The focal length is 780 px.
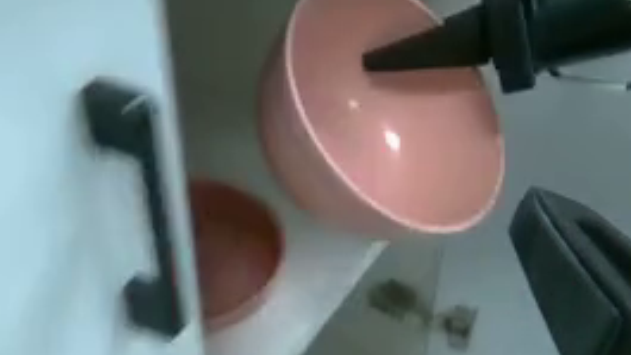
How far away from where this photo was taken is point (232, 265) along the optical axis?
54.9 cm

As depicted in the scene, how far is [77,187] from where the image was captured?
0.229 meters

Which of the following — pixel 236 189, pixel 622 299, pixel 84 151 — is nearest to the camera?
pixel 622 299

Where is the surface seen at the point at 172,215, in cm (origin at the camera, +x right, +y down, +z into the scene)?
(-4.9, 1.3, 26.3)

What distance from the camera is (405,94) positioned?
1.588 feet

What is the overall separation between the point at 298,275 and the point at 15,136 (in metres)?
0.377

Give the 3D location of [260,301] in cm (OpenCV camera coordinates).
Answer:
(-3.8, 8.4, 53.0)

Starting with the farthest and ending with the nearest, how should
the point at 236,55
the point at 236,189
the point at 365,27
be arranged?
the point at 236,55, the point at 236,189, the point at 365,27

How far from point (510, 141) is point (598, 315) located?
56.7 cm

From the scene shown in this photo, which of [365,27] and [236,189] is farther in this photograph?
[236,189]

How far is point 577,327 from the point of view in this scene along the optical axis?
11.8 centimetres

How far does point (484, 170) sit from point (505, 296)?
311 millimetres

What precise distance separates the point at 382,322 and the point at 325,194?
433 millimetres

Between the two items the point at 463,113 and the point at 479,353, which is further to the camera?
the point at 479,353

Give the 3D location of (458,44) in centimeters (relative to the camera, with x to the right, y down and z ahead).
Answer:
(7.4, -7.0, 45.4)

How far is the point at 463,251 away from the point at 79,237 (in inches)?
21.36

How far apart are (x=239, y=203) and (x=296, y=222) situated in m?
0.049

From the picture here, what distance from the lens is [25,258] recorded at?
0.699ft

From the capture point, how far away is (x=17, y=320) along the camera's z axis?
0.216 m

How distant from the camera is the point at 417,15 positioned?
471 millimetres

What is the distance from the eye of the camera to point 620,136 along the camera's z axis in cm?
63.3

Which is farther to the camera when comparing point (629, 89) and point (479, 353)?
point (479, 353)

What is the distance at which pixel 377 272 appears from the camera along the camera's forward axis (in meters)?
0.779
